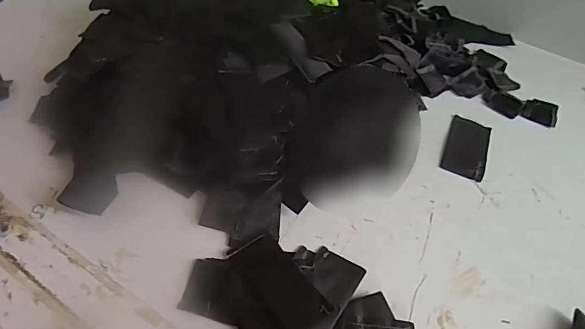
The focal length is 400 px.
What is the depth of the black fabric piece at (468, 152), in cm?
56.9
